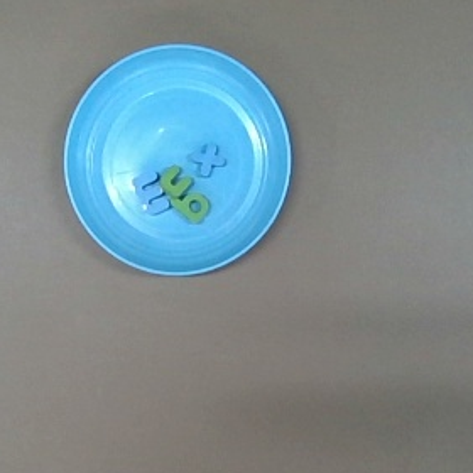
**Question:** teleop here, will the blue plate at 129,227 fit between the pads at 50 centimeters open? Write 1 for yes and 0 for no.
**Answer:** 1

